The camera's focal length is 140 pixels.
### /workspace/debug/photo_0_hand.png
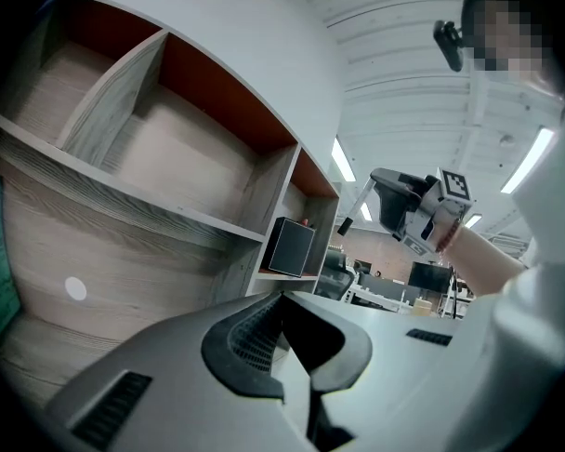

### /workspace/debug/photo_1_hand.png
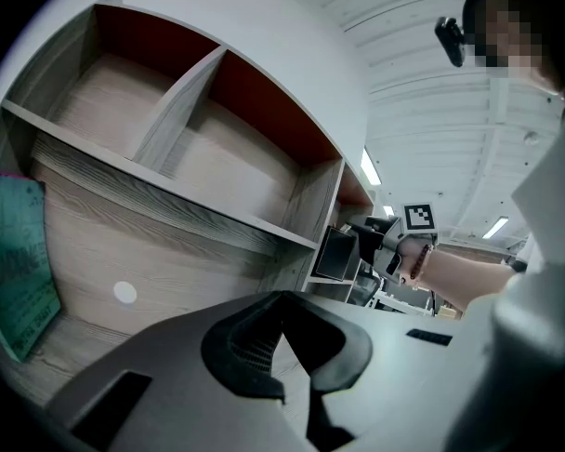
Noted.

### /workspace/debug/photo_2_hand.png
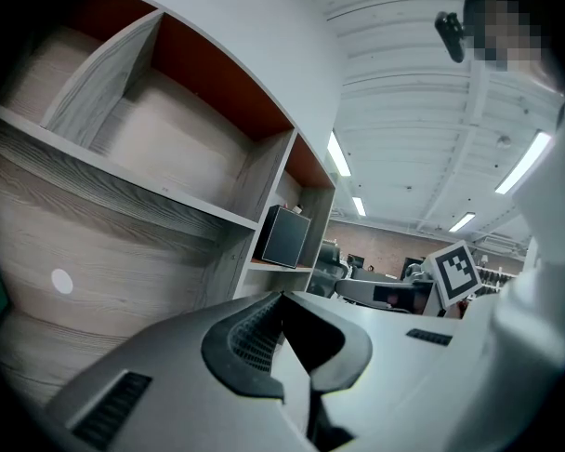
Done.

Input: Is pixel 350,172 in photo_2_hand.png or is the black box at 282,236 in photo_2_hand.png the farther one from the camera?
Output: Pixel 350,172 in photo_2_hand.png
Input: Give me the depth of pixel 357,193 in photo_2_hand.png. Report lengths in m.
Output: 3.38 m
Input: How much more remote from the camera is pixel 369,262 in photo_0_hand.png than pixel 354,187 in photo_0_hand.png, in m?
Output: 1.07 m
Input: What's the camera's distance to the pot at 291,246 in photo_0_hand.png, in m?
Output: 0.30 m
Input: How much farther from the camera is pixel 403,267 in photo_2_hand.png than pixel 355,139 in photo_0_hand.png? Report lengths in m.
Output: 1.73 m
